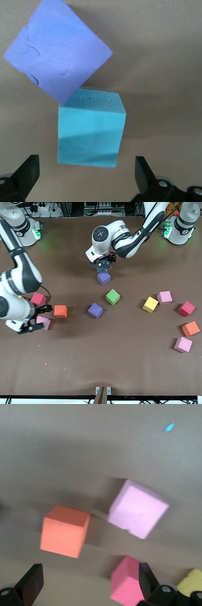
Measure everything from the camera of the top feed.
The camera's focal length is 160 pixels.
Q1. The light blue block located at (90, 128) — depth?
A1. 5.6 inches.

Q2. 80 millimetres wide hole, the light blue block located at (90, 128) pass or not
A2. Yes.

